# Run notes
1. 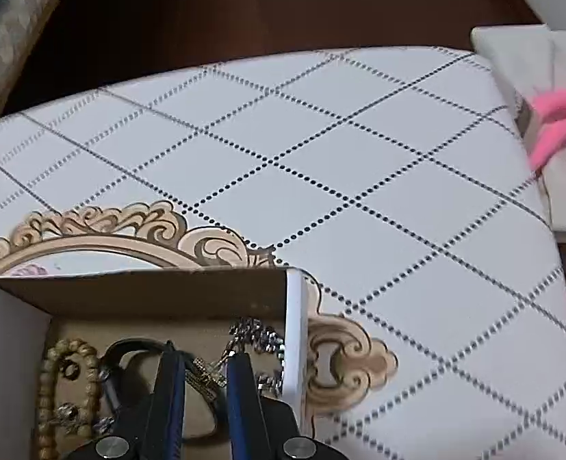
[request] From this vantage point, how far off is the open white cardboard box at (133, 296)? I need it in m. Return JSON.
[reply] {"answer_m": 0.207}
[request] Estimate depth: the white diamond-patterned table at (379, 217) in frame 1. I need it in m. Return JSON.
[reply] {"answer_m": 0.257}
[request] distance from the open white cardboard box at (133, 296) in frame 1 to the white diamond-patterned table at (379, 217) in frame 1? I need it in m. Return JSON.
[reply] {"answer_m": 0.152}
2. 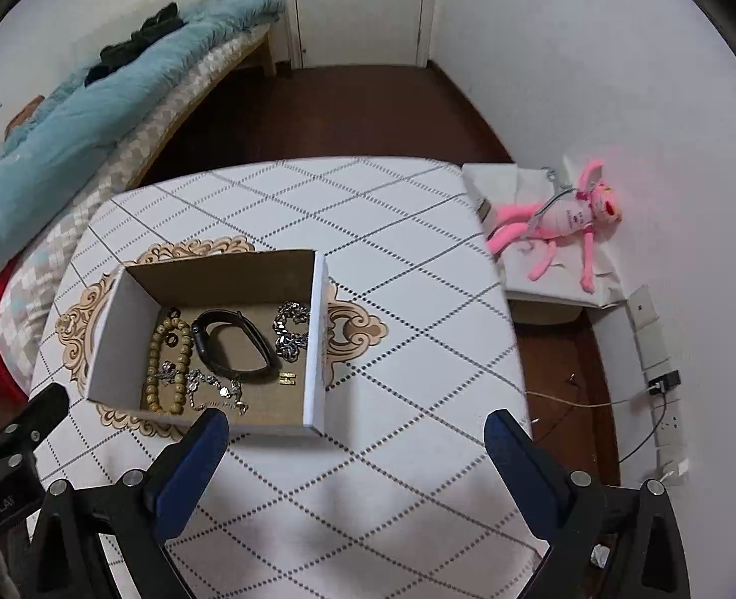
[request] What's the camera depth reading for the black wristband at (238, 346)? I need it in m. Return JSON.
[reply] {"answer_m": 0.246}
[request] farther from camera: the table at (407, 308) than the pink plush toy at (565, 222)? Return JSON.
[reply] {"answer": false}
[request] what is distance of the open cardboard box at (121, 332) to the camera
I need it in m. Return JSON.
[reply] {"answer_m": 0.197}
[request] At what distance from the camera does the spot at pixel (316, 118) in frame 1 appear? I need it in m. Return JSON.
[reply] {"answer_m": 0.298}
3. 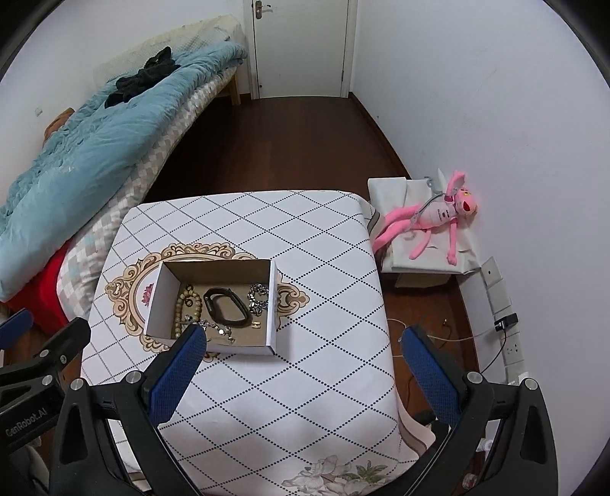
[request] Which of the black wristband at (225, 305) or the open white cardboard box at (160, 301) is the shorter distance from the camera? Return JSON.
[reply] {"answer": "open white cardboard box"}
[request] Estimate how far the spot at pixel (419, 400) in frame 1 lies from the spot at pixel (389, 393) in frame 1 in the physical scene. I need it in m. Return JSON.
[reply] {"answer_m": 0.017}
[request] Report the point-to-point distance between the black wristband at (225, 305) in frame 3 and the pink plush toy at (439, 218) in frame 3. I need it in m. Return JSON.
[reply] {"answer_m": 0.717}
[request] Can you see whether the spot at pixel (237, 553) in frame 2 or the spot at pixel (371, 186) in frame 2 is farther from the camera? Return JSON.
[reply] {"answer": "spot at pixel (371, 186) in frame 2"}
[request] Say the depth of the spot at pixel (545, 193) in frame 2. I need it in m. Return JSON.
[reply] {"answer_m": 0.712}
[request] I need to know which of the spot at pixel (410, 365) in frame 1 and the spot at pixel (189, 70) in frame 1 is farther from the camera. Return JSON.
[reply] {"answer": "spot at pixel (189, 70) in frame 1"}
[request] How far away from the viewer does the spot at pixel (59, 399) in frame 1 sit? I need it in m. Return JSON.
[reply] {"answer_m": 0.226}
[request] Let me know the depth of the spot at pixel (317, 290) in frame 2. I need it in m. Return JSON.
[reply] {"answer_m": 0.195}
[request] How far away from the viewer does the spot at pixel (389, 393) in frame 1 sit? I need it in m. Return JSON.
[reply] {"answer_m": 0.210}
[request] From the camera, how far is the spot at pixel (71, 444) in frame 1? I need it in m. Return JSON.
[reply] {"answer_m": 0.210}
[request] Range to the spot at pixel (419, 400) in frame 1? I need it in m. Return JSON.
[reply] {"answer_m": 0.206}
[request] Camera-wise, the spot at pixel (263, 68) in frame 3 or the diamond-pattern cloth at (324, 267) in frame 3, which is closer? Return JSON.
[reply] {"answer": "diamond-pattern cloth at (324, 267) in frame 3"}
